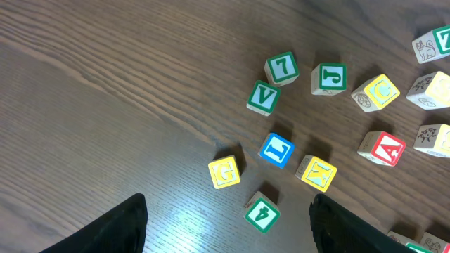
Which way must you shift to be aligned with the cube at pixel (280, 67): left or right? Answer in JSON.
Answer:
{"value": "right"}
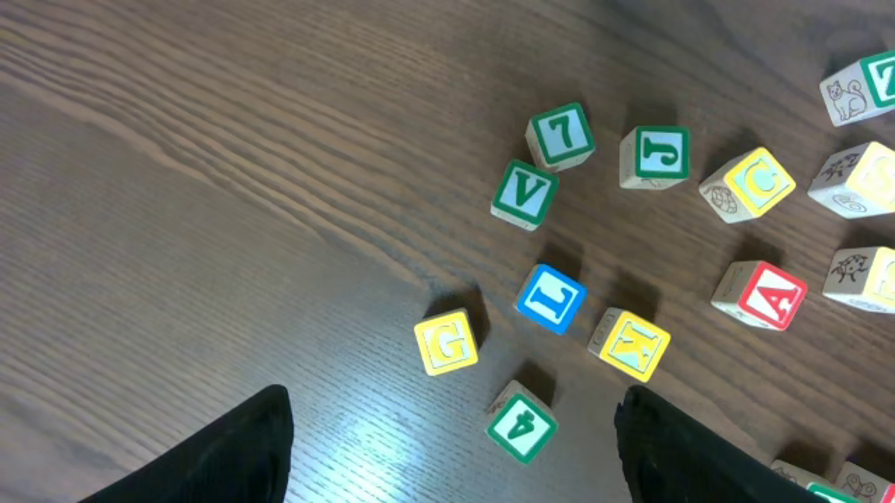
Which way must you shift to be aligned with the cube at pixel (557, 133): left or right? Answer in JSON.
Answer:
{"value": "right"}
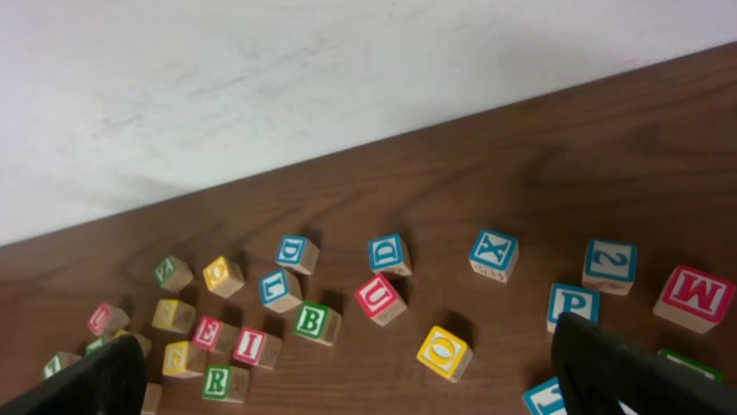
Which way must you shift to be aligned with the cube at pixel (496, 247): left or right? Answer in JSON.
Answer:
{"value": "right"}
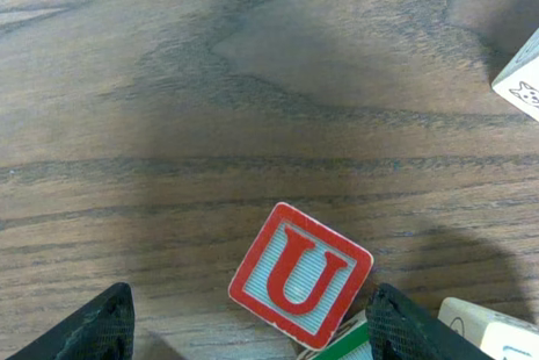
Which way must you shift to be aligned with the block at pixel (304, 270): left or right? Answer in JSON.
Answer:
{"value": "right"}
